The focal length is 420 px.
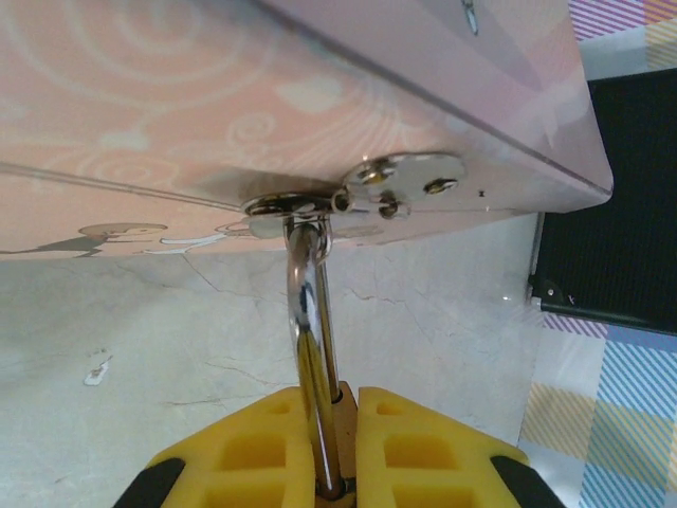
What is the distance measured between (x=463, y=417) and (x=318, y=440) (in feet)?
1.271

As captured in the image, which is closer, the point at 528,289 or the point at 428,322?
the point at 428,322

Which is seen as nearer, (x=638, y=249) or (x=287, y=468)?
(x=287, y=468)

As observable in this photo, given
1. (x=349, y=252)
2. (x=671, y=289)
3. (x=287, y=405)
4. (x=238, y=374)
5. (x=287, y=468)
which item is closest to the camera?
(x=287, y=468)

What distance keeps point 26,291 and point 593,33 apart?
727mm

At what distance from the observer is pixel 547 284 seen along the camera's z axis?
1.650 feet

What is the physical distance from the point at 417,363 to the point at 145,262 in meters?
0.233

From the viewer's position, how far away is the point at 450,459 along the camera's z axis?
67mm

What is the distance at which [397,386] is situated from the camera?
305 millimetres

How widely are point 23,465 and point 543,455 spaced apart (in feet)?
2.177

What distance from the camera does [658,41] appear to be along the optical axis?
56.9 centimetres

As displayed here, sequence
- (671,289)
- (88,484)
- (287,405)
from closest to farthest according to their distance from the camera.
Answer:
1. (287,405)
2. (88,484)
3. (671,289)

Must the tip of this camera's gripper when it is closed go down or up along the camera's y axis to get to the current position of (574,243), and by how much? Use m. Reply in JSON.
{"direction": "up", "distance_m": 0.049}

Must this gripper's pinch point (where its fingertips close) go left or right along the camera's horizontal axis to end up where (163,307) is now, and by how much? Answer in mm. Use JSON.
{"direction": "left", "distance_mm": 67}

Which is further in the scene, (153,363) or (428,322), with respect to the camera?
(428,322)

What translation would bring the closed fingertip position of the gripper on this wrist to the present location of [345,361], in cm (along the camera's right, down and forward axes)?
(0.7, 3.0, 16.1)

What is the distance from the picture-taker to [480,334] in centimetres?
42.1

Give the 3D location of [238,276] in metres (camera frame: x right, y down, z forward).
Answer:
(-0.042, 0.010, 0.187)

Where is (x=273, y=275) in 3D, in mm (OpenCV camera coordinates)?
(-29, 10, 203)

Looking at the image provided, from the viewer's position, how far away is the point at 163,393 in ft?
0.543

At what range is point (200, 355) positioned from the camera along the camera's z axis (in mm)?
177

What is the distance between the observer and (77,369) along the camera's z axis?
0.140m

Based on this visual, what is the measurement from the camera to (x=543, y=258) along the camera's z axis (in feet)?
1.679

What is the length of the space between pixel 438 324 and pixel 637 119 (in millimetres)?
364

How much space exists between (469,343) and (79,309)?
0.347 meters

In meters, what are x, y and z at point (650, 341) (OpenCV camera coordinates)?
(0.447, 0.121, 0.578)

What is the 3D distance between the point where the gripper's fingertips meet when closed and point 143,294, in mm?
97
